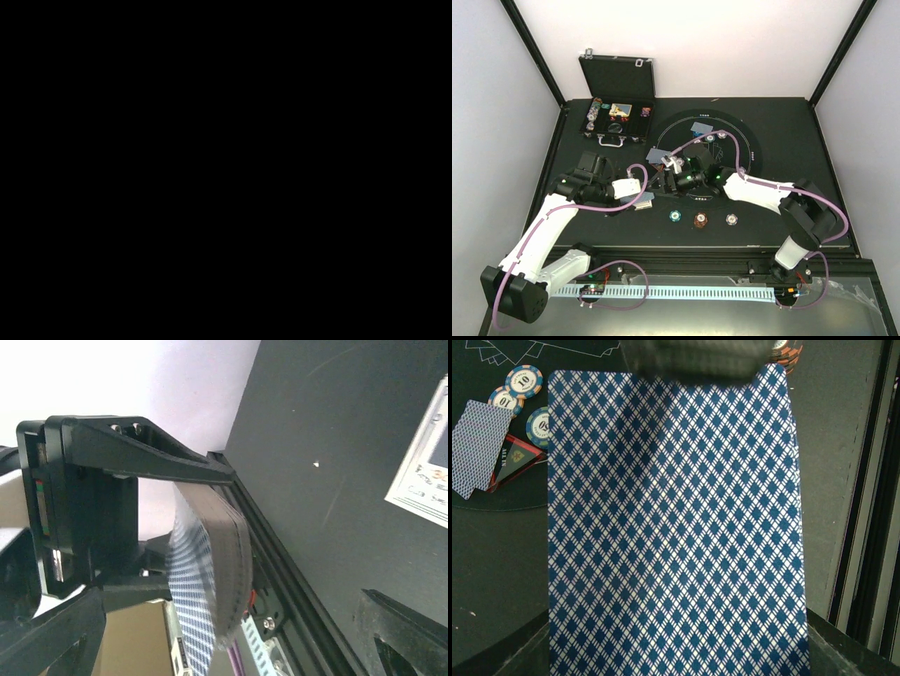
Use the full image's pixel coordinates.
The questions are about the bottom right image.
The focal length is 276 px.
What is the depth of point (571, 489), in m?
0.070
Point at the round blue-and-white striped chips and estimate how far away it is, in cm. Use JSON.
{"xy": [524, 379], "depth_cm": 29.0}
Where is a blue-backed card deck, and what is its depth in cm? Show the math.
Position in the image: (676, 529)
Edge pixels: (548, 524), (801, 519)
Apparent size = sqrt((801 - 548)^2 + (524 - 519)^2) = 253 px
Actual size ≈ 6.5 cm
Distance from the camera = focal length * actual size / apparent size = 276 * 6.5 / 253 = 7.1 cm
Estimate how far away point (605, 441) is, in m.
0.070
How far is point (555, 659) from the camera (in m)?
0.067
